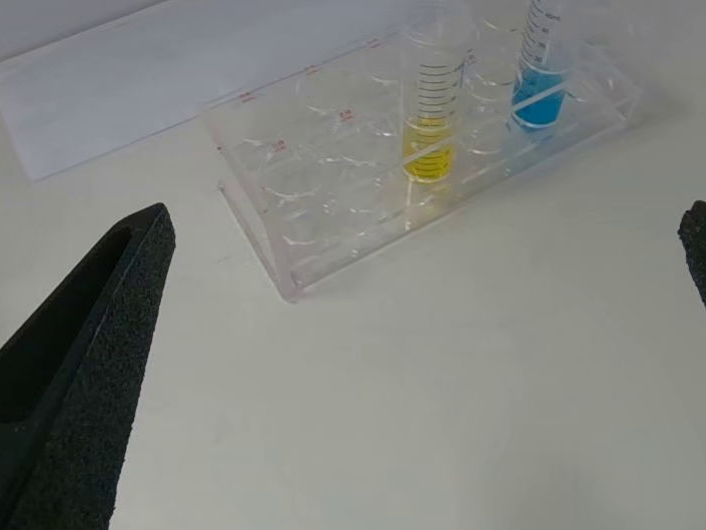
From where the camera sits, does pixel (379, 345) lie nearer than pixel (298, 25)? Yes.
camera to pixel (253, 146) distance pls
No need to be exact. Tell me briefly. 305 mm, roughly.
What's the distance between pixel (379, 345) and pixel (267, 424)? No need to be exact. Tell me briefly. About 67 mm, straight-line.
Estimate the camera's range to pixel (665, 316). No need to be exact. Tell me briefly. Maybe 335 mm.
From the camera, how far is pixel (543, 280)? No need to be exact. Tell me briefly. 348 mm or so.
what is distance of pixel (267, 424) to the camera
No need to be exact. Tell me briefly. Depth: 316 mm.
